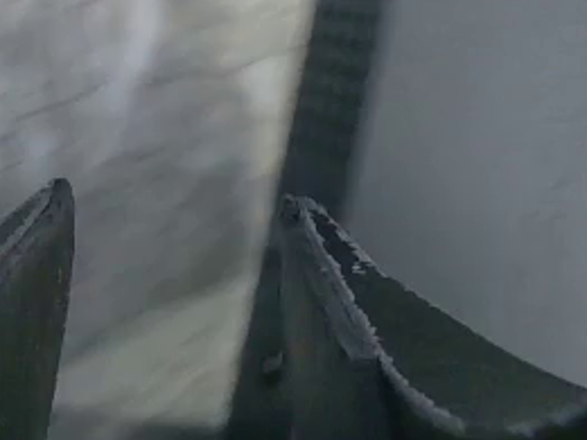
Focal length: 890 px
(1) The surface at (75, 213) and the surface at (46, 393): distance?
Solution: 4.0 cm.
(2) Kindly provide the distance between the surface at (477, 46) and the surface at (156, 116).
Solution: 6.1 cm.
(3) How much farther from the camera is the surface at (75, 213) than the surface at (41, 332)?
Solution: 3.5 cm.
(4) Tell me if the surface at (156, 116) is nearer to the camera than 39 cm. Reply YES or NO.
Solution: YES.
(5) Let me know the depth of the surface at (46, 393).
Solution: 12.8 cm.
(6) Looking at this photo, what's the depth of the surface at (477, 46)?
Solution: 16.5 cm.
